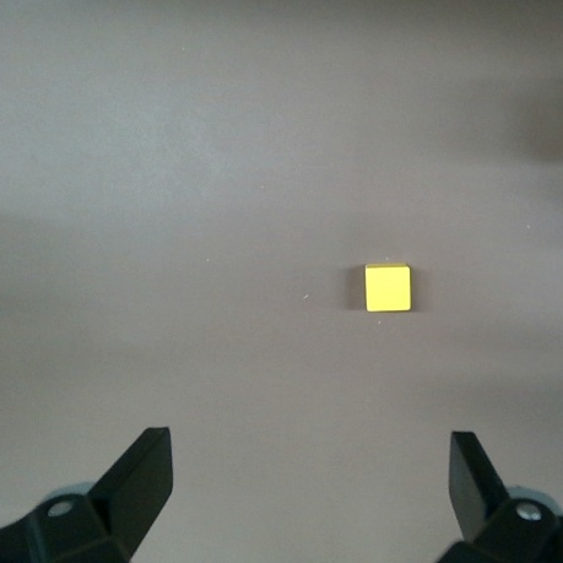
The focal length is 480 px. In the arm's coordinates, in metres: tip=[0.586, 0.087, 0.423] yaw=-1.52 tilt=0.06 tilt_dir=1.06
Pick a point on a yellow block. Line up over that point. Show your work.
Yellow block: pixel (388, 281)
Where the gripper would land: (352, 290)
Offset right in the picture ≈ 0.042 m
Offset up in the picture ≈ 0.014 m
Picture right, in the arm's axes = (cos(yaw), sin(yaw)) = (cos(-1.52), sin(-1.52)) = (0.051, -0.999)
Picture up, in the arm's axes = (-sin(yaw), cos(yaw)) = (0.999, 0.051)
Move = offset right · picture right + offset up · picture up = 0.042 · (0.051, -0.999) + 0.014 · (0.999, 0.051) = (0.016, -0.041) m
Goal = tip + move = (0.586, 0.087) + (0.016, -0.041) = (0.602, 0.046) m
Length of the move = √(0.016² + (-0.041)²) = 0.044 m
Lined up before the move (within 0.02 m)? 0.044 ≥ 0.02, so no
